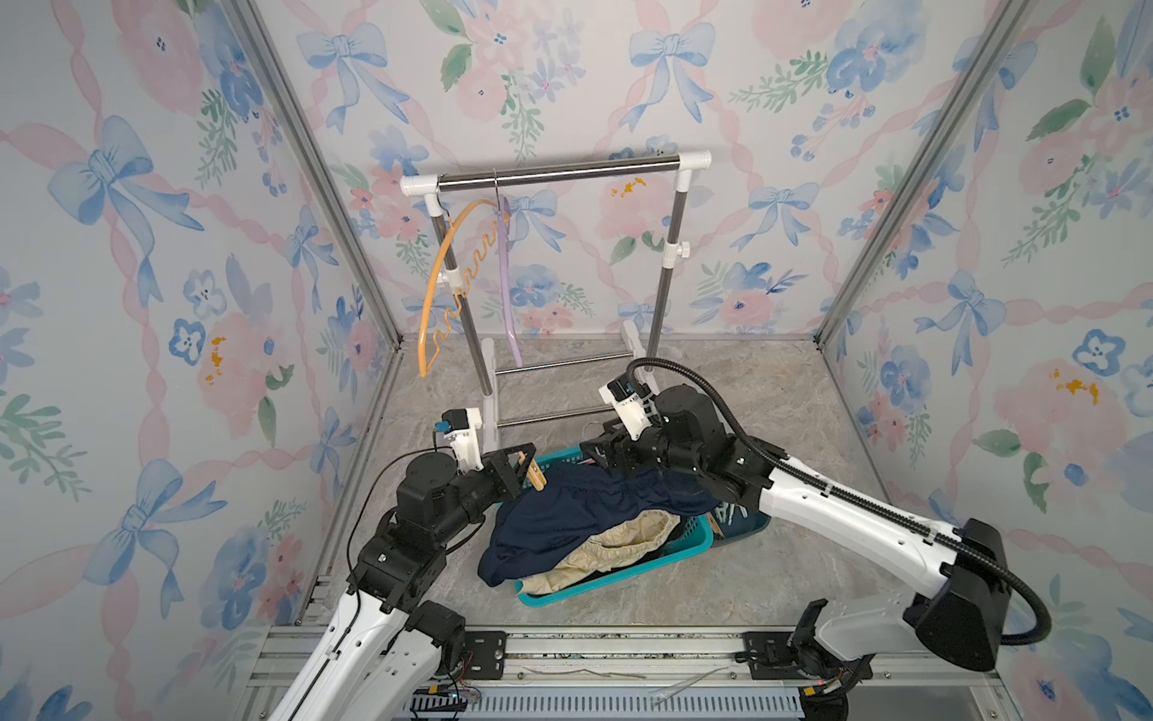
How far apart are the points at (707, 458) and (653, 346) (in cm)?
49.0
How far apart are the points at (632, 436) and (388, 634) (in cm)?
37.7
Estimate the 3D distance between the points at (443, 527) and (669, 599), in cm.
47.5
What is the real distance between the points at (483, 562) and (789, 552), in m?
0.582
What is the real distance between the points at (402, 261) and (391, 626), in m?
0.853
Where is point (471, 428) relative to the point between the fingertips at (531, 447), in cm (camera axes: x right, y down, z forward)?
-7.6, -3.7, -7.3
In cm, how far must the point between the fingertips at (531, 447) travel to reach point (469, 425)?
11.4
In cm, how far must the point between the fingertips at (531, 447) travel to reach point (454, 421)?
13.6
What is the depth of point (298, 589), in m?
0.865
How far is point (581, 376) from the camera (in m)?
1.156
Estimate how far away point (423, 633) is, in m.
0.646
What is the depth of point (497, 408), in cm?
105.7
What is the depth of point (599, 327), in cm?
124.6
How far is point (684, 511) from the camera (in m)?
0.794
